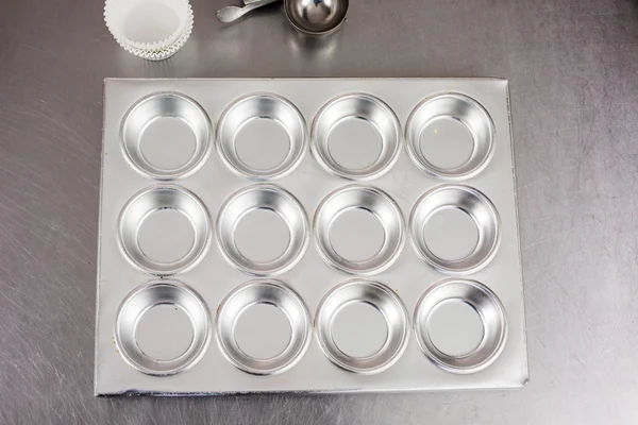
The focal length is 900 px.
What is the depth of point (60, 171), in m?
0.765
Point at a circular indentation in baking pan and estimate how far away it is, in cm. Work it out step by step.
Position in the image: (269, 322)
Endpoints: (239, 286), (287, 369)
Span in pixels = √((287 - 239)² + (369 - 286)²) = 96 px
Real span ≈ 7.8 cm
Distance = focal length × real span / span in pixels = 900 × 7.8 / 96 = 73.1 cm
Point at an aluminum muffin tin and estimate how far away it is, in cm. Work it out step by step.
Position in the image: (308, 238)
Endpoints: (101, 238), (516, 235)
Span in pixels = √((516 - 101)² + (238 - 235)²) = 415 px
Real span ≈ 34.1 cm
Distance = focal length × real span / span in pixels = 900 × 34.1 / 415 = 74.0 cm
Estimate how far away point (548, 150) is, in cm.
78.7
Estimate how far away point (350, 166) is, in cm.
76.6
